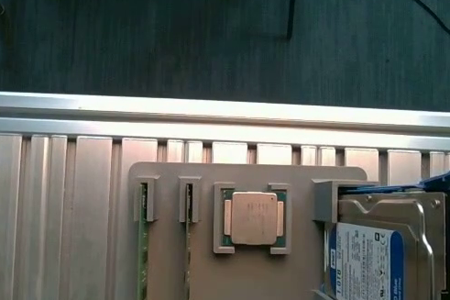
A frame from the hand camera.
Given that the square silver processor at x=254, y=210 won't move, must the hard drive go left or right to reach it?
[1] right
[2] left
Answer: [2] left
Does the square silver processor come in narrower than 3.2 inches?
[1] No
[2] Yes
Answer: [2] Yes
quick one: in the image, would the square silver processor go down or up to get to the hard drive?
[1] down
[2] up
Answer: [1] down
